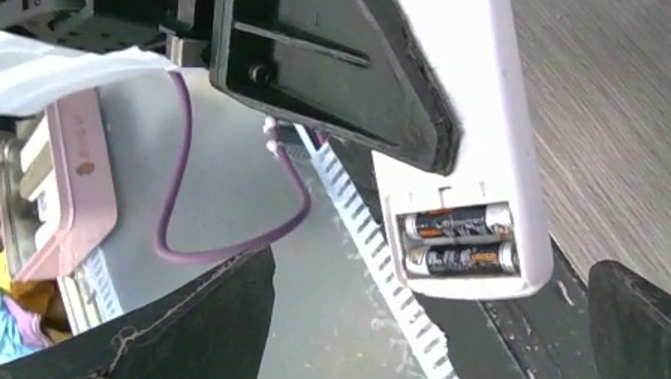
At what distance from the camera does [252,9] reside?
0.209 m

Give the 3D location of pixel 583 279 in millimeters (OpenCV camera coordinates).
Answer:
(135, 49, 336)

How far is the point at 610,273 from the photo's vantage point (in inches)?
4.92

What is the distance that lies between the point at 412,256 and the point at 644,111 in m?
0.183

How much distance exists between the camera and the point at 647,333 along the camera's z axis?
0.327ft

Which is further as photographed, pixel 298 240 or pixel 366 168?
pixel 298 240

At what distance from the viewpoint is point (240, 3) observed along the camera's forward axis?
0.206m

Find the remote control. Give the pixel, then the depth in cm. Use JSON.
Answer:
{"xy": [462, 59], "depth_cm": 17.6}

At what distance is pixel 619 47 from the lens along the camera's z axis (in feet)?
1.058

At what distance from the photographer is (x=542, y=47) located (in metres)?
0.357

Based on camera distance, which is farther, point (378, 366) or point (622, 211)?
point (378, 366)

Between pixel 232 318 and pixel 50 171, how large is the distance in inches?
28.65

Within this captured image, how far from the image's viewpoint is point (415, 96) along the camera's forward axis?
178mm

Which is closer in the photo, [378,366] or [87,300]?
[378,366]

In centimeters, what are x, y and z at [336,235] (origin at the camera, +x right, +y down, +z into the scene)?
(0.2, 3.4, 48.2)

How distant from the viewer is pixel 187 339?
105 millimetres

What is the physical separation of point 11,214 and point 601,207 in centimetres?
74.6

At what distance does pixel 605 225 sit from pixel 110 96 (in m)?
0.596
